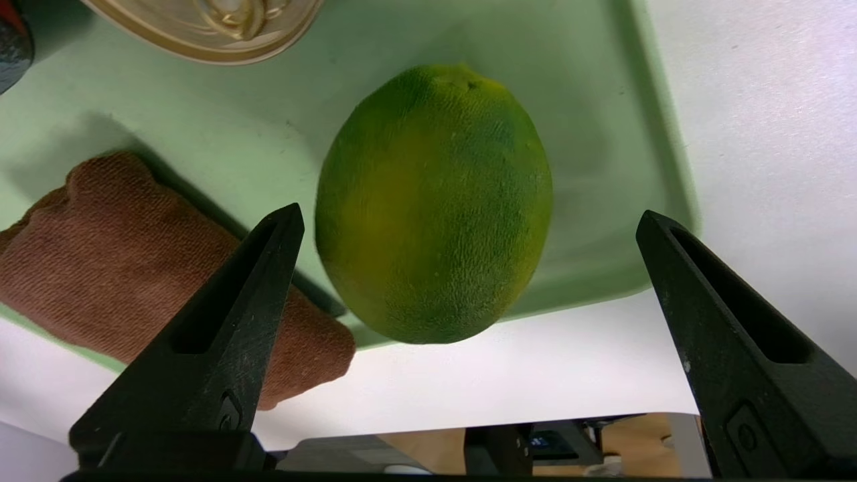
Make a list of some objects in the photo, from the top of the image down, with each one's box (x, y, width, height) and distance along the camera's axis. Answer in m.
1. green tray: [0, 0, 697, 319]; 0.159 m
2. brown cloth: [0, 153, 356, 257]; 0.149 m

